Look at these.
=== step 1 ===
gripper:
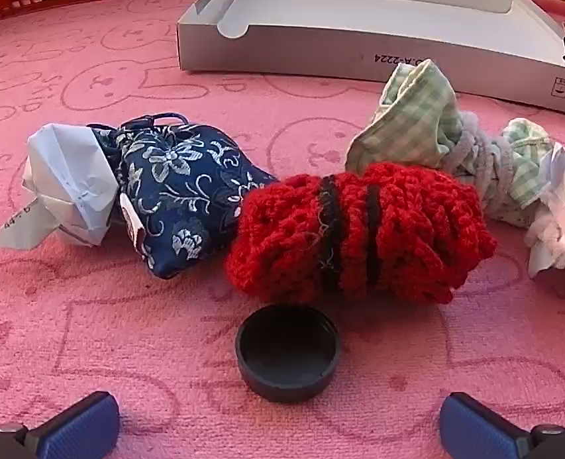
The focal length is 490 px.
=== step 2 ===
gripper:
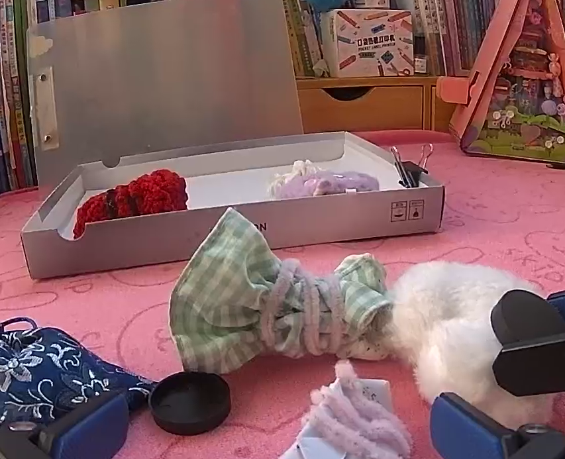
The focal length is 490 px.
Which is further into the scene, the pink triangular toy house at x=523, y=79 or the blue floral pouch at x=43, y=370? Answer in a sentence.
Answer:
Comparing how far the pink triangular toy house at x=523, y=79 and the blue floral pouch at x=43, y=370 are from the camera, the farther is the pink triangular toy house.
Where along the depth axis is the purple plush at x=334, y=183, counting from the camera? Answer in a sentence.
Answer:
Along the camera's viewing axis, the purple plush at x=334, y=183 is 33.8 centimetres out.
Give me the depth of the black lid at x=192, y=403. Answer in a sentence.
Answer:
Relative to the camera, the black lid at x=192, y=403 sits at a depth of 19.0 centimetres.
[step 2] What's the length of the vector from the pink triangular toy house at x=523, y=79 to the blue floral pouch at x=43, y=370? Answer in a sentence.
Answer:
As the crow flies, the pink triangular toy house at x=523, y=79 to the blue floral pouch at x=43, y=370 is 60.9 centimetres.
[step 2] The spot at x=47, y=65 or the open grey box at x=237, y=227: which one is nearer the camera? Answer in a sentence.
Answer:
Checking the spot at x=47, y=65 against the open grey box at x=237, y=227, the one with less depth is the open grey box at x=237, y=227.
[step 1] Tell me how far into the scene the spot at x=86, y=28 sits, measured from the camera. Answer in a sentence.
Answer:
Along the camera's viewing axis, the spot at x=86, y=28 is 42.8 centimetres out.
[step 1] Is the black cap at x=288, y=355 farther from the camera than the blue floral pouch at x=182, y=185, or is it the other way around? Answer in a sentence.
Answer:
Between the blue floral pouch at x=182, y=185 and the black cap at x=288, y=355, the one that lies farther from the camera is the blue floral pouch.
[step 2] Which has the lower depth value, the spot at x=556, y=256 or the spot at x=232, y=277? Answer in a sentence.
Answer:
Between the spot at x=556, y=256 and the spot at x=232, y=277, the one more in the foreground is the spot at x=232, y=277.
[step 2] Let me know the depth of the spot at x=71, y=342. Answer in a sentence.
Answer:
The spot at x=71, y=342 sits 19.0 centimetres from the camera.
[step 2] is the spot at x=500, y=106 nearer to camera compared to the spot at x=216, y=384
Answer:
No.
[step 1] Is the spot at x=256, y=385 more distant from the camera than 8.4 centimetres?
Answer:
Yes.
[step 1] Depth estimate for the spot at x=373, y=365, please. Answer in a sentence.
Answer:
The z-distance from the camera to the spot at x=373, y=365 is 16.2 centimetres.
